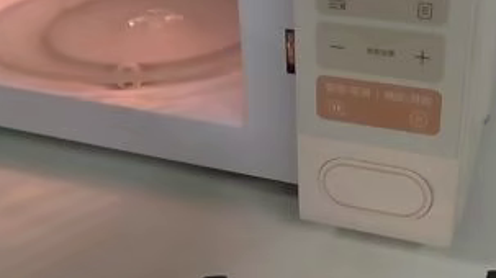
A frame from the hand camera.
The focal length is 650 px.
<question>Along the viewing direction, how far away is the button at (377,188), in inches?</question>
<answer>12.4</answer>
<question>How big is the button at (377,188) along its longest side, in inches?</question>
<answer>2.2</answer>
